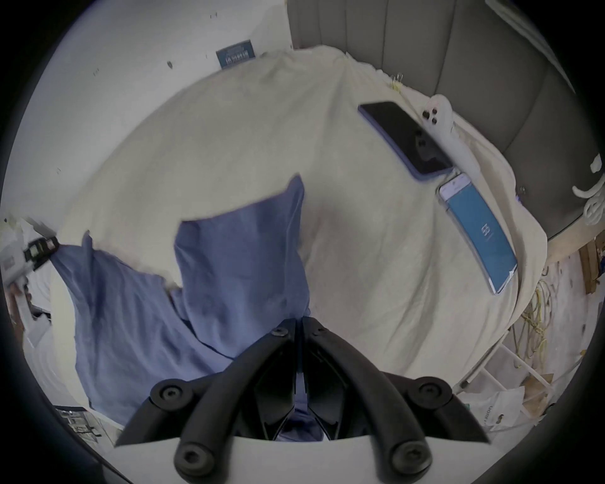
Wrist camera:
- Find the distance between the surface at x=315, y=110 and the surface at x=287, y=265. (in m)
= 0.235
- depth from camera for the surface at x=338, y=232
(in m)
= 0.171
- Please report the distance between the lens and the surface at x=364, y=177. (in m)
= 0.185
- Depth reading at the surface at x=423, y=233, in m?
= 0.160
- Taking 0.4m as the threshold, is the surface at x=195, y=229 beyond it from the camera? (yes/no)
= No.
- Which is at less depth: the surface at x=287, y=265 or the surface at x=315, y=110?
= surface at x=287, y=265
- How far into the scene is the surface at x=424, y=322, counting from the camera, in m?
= 0.135
